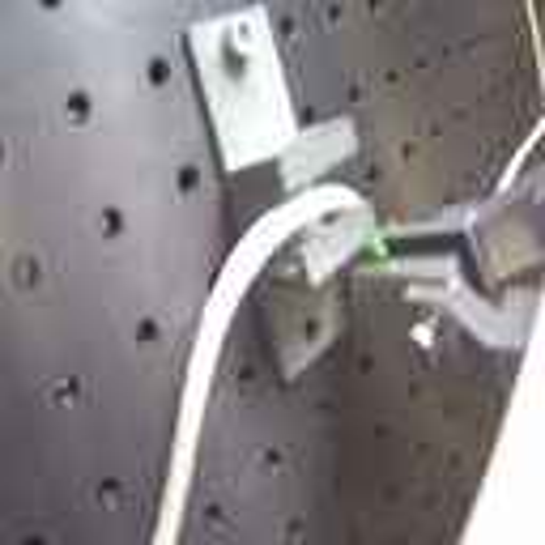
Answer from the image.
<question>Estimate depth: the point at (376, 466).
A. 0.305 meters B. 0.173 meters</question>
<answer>B.</answer>
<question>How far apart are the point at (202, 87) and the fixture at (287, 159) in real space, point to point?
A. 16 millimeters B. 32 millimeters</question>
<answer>B.</answer>
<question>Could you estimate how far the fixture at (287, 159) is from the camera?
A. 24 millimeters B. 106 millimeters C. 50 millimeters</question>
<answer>B.</answer>
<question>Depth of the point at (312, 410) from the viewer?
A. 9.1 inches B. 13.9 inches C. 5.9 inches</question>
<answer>C.</answer>
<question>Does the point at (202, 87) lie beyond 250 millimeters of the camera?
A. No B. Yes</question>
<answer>A.</answer>
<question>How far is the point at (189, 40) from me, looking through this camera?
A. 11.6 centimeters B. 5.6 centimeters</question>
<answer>A.</answer>
